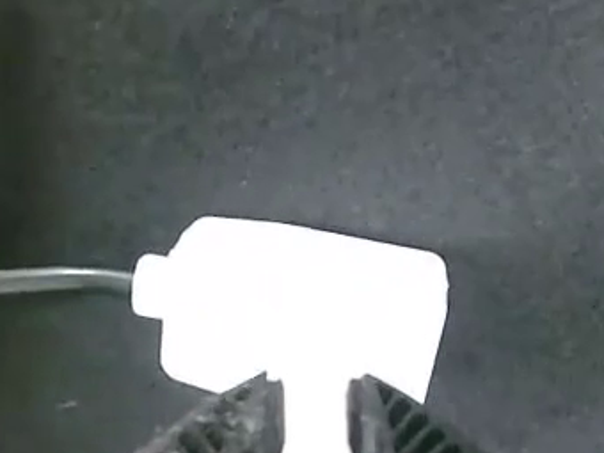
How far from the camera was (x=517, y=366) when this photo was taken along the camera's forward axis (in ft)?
0.528

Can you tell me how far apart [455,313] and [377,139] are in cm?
3.9

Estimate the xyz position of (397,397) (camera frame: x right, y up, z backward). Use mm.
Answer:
(14, -26, -121)

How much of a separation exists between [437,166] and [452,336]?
36 mm

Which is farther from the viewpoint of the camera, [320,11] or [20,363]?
[20,363]

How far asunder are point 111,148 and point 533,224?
79 mm

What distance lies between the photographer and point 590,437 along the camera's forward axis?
0.543 feet

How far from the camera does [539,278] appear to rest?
153 millimetres

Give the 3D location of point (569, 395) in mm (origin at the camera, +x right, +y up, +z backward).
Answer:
(55, -35, -162)

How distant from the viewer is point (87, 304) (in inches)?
6.51

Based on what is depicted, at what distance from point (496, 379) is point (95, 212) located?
86 mm

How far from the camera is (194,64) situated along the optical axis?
0.145 m

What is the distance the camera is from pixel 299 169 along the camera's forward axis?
0.491 feet

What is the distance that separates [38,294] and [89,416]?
0.099ft

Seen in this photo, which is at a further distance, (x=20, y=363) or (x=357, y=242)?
(x=20, y=363)

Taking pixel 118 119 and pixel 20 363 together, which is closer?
pixel 118 119

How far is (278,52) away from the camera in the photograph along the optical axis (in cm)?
14.2

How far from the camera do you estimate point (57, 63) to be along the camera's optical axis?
147 mm

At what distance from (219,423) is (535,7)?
0.276 ft

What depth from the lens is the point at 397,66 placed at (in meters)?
0.141

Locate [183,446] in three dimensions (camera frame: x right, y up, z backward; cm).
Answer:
(-1.6, -3.0, -10.9)
